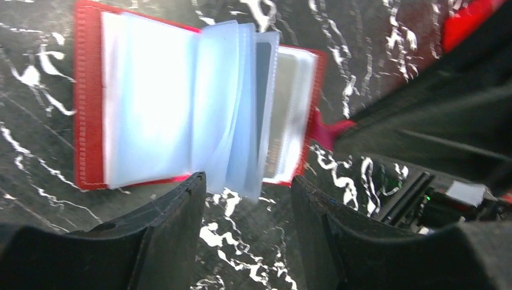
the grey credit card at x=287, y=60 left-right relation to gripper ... right
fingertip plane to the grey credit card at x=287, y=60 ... 7 cm
